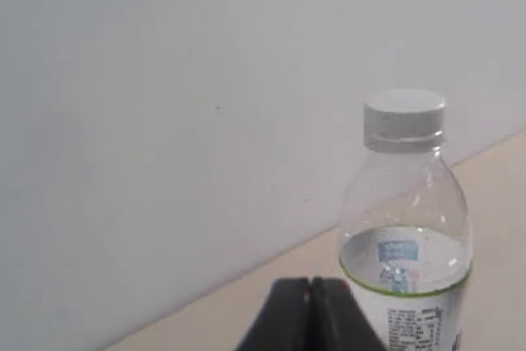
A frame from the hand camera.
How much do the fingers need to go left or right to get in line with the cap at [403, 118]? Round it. 0.04 meters right
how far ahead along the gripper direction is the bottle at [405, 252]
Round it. 0.18 meters
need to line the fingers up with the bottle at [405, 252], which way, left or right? right
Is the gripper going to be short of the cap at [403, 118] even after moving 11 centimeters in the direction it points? yes
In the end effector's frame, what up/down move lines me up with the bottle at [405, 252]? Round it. 0.08 meters down
